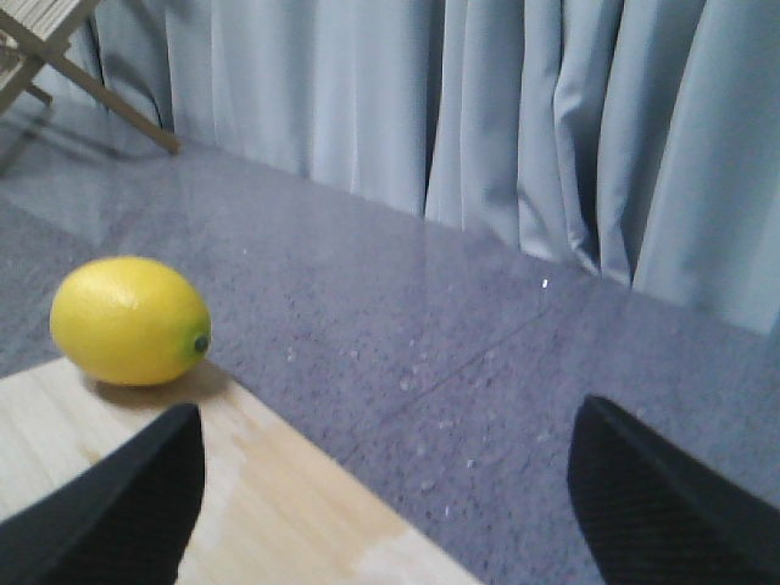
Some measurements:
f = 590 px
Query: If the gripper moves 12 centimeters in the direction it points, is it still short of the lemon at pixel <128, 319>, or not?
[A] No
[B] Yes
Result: B
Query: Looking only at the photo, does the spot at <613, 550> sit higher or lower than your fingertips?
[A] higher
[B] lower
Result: B
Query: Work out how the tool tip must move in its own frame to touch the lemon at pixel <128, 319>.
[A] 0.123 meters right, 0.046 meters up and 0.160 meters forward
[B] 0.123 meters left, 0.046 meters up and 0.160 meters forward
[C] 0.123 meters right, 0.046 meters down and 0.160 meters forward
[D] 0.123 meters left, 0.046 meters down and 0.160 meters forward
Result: D
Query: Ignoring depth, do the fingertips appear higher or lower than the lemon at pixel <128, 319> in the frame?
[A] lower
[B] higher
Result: A
